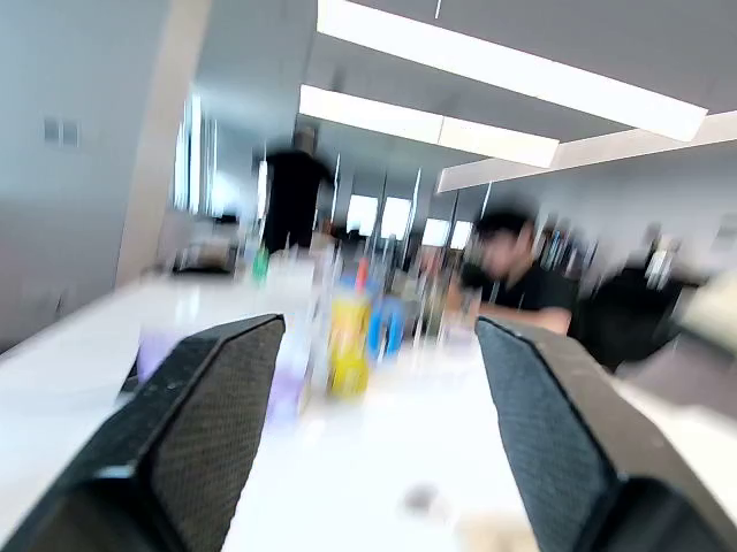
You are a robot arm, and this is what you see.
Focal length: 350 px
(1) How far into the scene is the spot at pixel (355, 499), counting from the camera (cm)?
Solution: 38.6
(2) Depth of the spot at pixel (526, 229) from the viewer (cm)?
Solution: 109.5
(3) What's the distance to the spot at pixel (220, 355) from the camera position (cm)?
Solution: 6.7
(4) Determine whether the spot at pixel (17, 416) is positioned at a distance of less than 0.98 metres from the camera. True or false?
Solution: true
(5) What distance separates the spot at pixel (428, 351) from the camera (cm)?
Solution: 86.0
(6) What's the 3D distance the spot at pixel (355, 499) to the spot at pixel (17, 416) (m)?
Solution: 0.468
